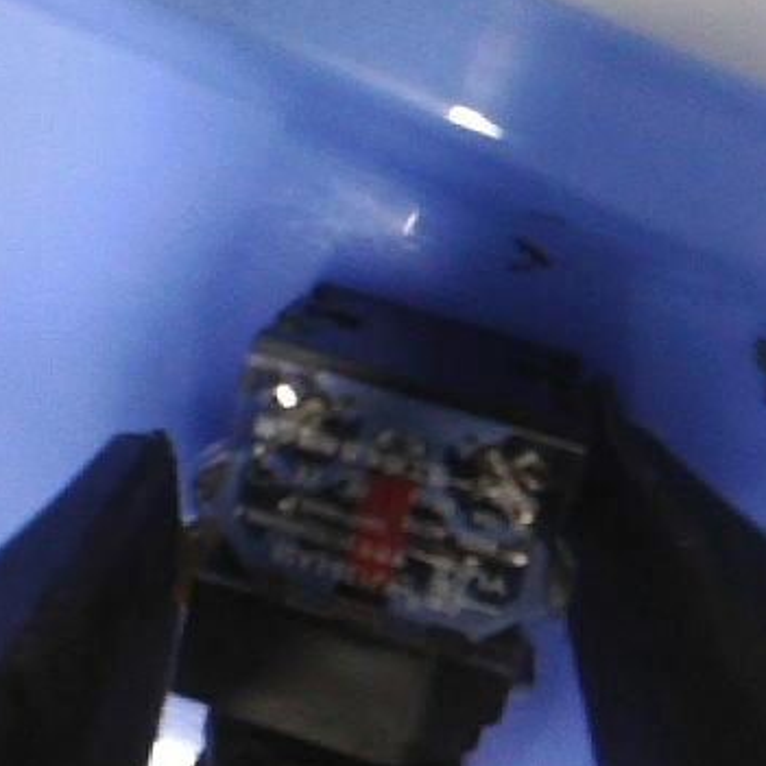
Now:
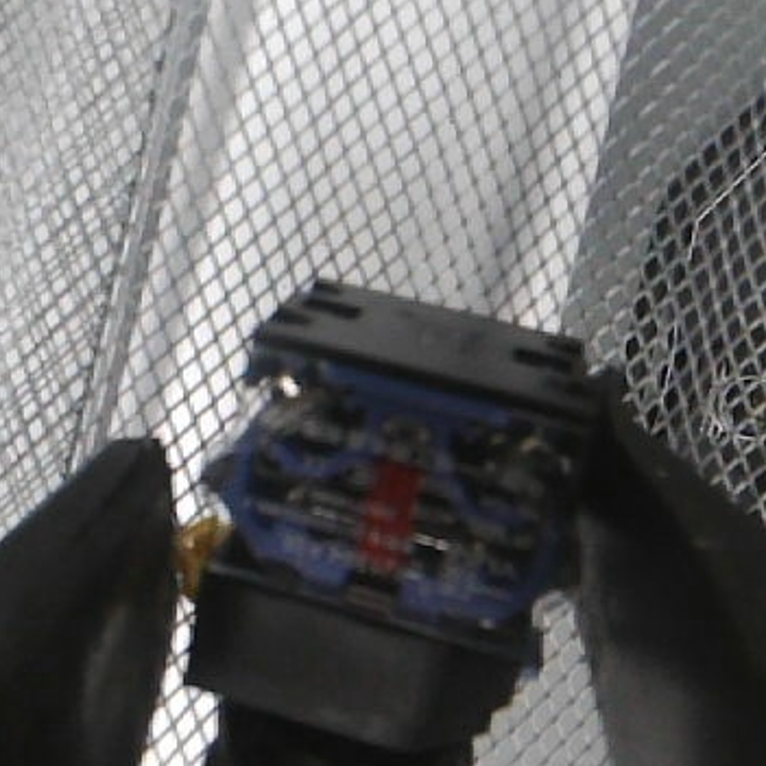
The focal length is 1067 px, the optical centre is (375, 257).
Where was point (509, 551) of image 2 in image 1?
on the gripper
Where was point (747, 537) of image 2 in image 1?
on the gripper
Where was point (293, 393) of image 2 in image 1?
moved
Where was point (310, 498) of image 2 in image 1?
moved
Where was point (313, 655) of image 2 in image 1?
moved
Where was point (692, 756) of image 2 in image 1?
on the gripper
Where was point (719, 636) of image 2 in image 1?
on the gripper
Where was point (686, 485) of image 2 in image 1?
on the gripper
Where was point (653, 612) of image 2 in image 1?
on the gripper
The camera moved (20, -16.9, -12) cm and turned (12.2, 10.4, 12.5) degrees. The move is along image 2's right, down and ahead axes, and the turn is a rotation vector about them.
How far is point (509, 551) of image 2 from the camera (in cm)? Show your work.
Same point in image 1: it moves with the camera, so can't triangulate
Estimated depth: about 10.2 cm
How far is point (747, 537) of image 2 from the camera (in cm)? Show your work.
Same point in image 1: it moves with the camera, so can't triangulate
Estimated depth: about 8.8 cm
